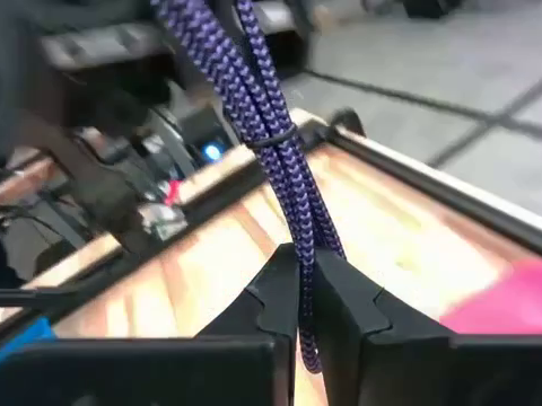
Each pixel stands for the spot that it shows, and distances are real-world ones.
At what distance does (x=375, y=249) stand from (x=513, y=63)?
7.519 feet

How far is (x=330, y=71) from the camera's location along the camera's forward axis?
10.511 feet

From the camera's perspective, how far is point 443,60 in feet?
8.178

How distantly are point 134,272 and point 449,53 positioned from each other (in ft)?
8.856

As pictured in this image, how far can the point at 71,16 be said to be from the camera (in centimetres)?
13.7

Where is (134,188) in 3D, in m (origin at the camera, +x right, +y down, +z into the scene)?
(-0.211, -0.022, 0.570)

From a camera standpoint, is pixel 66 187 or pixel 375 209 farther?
pixel 66 187

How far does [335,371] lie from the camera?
0.255 feet

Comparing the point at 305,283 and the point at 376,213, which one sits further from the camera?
the point at 376,213

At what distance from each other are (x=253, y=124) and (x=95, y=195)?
1.650ft

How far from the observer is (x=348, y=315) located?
6.8 centimetres

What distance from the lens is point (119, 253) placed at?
2.075 feet

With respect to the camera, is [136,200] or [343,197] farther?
[136,200]

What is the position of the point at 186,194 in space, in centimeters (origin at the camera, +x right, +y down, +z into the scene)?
(-16.3, -1.7, 71.6)

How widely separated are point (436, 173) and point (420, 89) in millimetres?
2145

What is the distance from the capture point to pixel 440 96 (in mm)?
2171

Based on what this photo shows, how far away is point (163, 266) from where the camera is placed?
0.584 m

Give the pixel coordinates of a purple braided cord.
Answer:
(253, 102)
